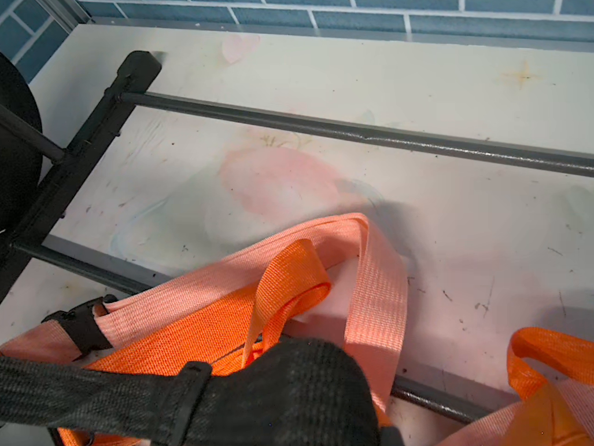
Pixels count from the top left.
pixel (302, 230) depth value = 12.5 in
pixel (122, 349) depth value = 11.8 in
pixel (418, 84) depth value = 14.7 in
